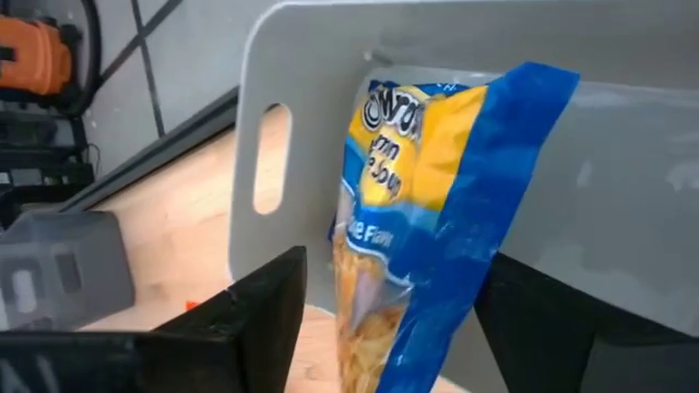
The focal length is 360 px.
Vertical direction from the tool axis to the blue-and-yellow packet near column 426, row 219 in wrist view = up
